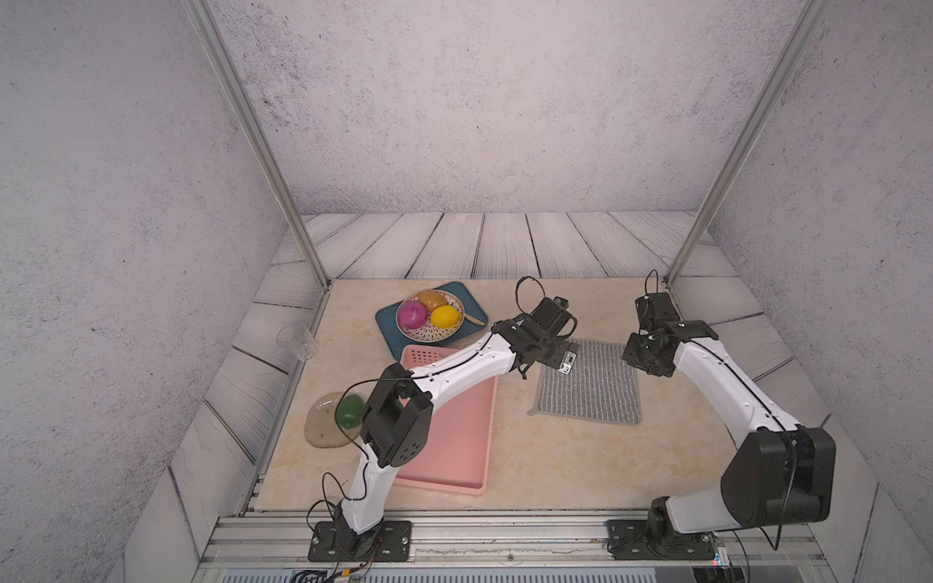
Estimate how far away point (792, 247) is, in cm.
79.0
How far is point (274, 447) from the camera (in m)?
0.886
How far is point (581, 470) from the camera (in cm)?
84.3
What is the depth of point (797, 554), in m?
0.729
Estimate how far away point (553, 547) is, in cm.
74.0
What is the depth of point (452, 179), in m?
1.003
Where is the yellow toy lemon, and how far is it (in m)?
(446, 316), 1.080 m
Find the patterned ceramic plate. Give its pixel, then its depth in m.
(429, 333), 1.083 m
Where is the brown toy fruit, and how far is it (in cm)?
(432, 300), 111.0 cm
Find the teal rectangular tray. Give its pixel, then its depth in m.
(470, 306), 1.154 m
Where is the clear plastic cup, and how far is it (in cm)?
(297, 337), 104.8 cm
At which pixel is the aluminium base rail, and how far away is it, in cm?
(399, 538), 74.5 cm
